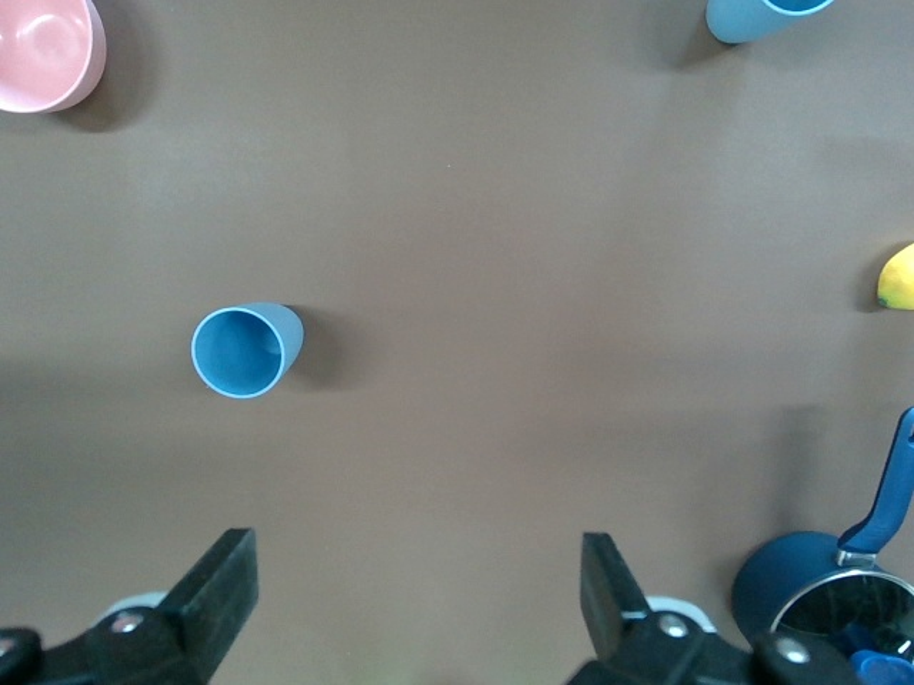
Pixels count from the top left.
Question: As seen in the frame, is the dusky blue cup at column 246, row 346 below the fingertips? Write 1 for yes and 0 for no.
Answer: 0.

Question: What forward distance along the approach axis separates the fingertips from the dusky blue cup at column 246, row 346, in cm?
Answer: 37.8 cm.

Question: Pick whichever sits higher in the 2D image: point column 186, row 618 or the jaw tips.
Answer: The jaw tips.

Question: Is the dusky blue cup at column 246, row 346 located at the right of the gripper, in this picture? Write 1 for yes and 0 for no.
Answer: 0

